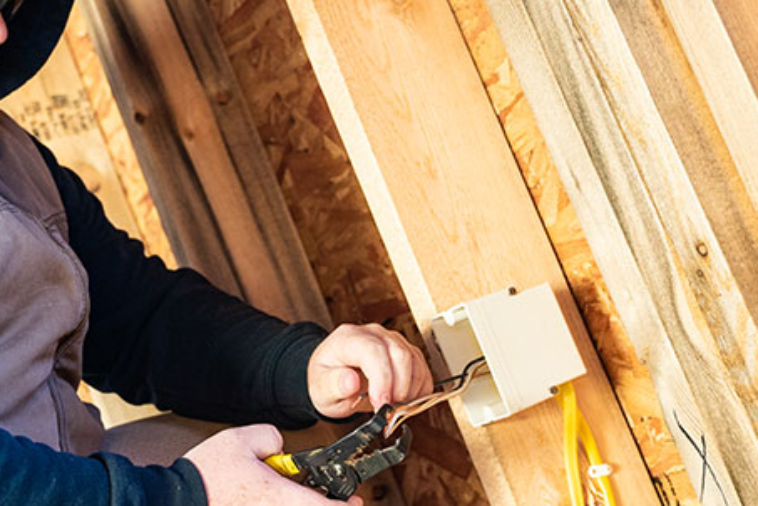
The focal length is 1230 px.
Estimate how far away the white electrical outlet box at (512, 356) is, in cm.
144.2
